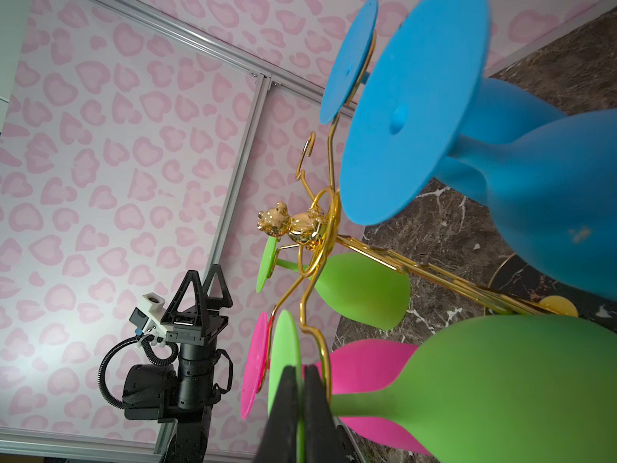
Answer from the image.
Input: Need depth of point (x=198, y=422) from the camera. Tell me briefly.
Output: 0.391 metres, roughly.
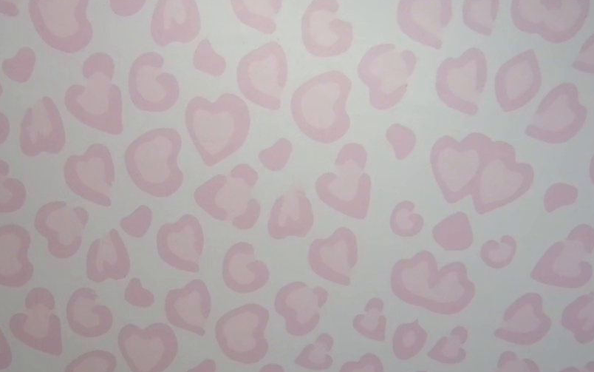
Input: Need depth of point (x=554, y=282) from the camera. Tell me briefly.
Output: 0.681 metres, roughly.
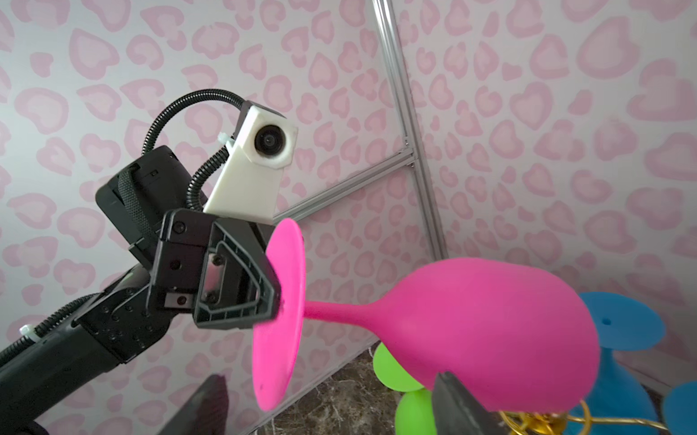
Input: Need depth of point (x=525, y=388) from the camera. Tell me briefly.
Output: 0.148 metres, roughly.
